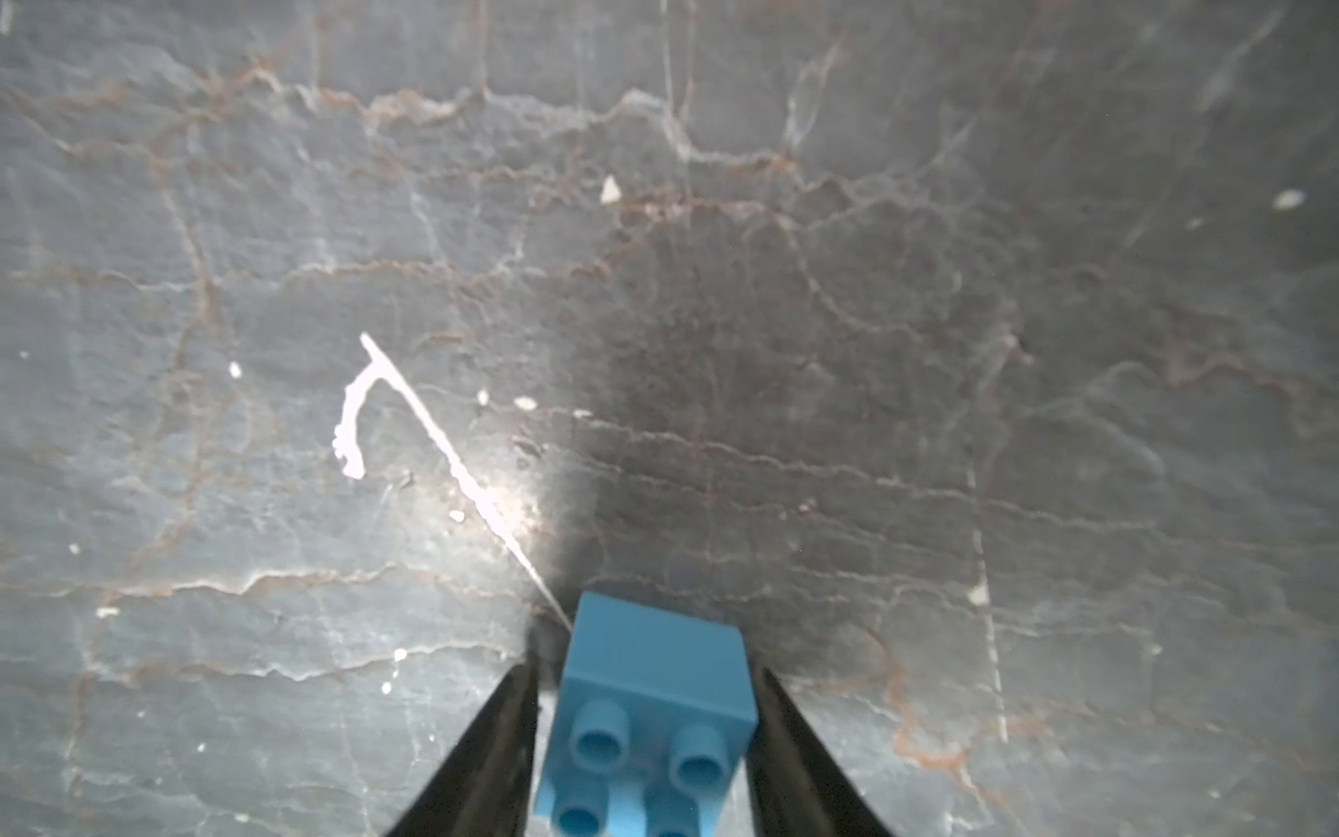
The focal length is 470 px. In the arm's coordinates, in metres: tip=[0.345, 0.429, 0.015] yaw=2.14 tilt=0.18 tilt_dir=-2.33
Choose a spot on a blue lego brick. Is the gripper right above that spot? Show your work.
Blue lego brick: pixel (653, 697)
Spot straight below the gripper: (647, 687)
Offset right in the image: about 0.001 m
Offset up in the image: about 0.013 m (as if seen from straight overhead; perspective puts the point's pixel below the landing spot)
Image right, in the arm's axes = (cos(yaw), sin(yaw)) = (cos(2.14), sin(2.14)) = (-0.539, 0.842)
Image up, in the arm's axes = (-sin(yaw), cos(yaw)) = (-0.842, -0.539)
Move = offset right * image right + offset up * image up = 0.001 * (-0.539, 0.842) + 0.013 * (-0.842, -0.539) = (-0.011, -0.006) m
New position = tip + move = (0.345, 0.429) + (-0.011, -0.006) = (0.334, 0.423) m
Distance to move = sqrt((-0.011)^2 + (-0.006)^2) = 0.013 m
Lined up (within 0.02 m)? 0.013 < 0.02, so yes
